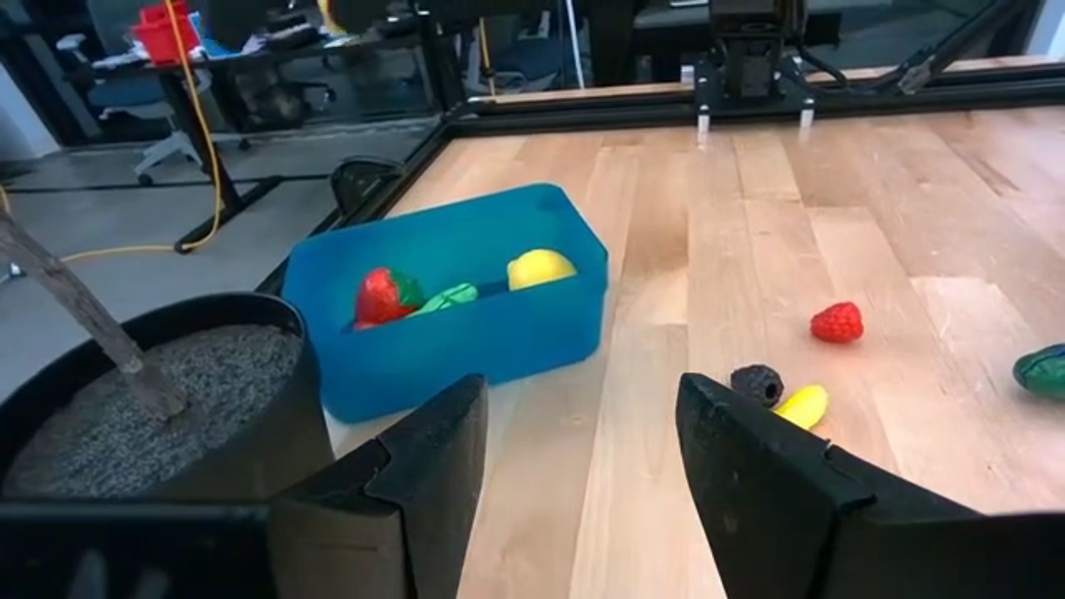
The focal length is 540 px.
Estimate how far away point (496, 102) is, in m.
0.74
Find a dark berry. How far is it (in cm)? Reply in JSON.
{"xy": [756, 381], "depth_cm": 27.1}
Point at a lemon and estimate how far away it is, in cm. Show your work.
Pixel: (541, 267)
Opposite edges: (509, 274), (567, 259)
Size in pixels = √((567 − 509)² + (274 − 259)²) = 60 px
True size ≈ 3.9 cm
Depth = focal length × true size / size in pixels = 540 × 3.9 / 60 = 35.1 cm
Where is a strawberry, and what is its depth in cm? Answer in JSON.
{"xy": [837, 326], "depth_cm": 30.2}
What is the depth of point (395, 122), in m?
3.51
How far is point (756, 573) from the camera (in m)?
0.07
